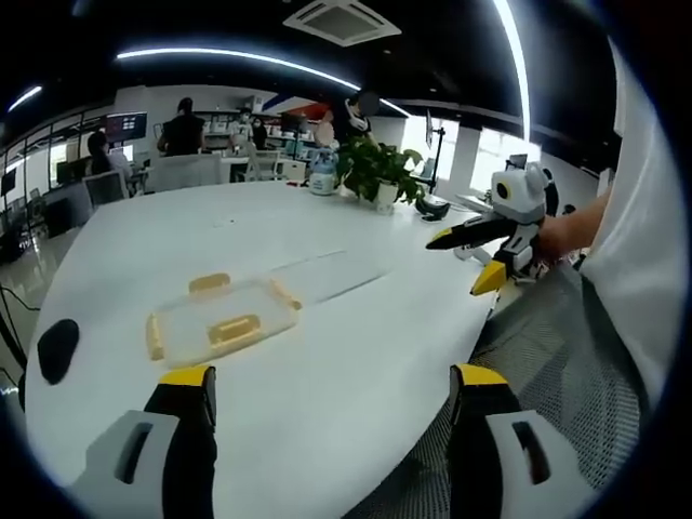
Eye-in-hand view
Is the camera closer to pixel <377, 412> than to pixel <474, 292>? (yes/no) yes
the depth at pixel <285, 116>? 148 in
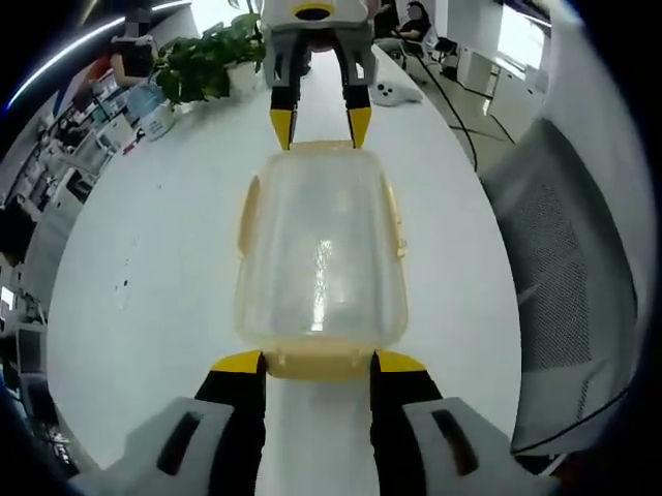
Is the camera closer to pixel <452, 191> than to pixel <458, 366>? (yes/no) no
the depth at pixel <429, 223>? 10 in
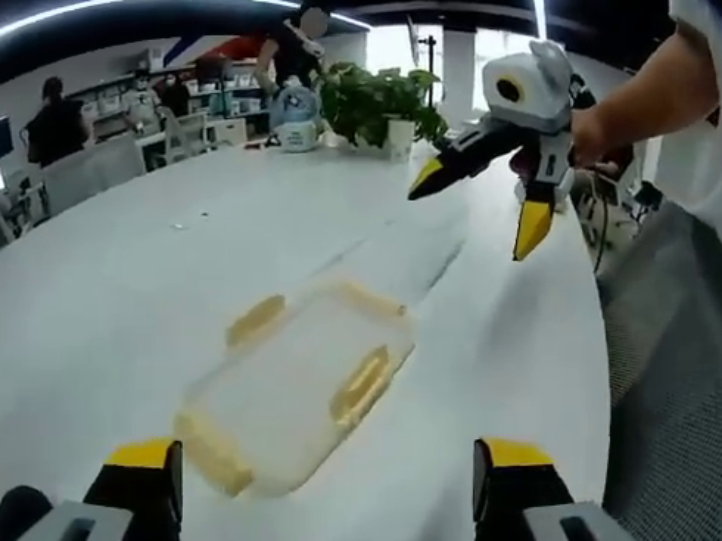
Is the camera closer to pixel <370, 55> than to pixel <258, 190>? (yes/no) no
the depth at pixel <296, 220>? 18 in
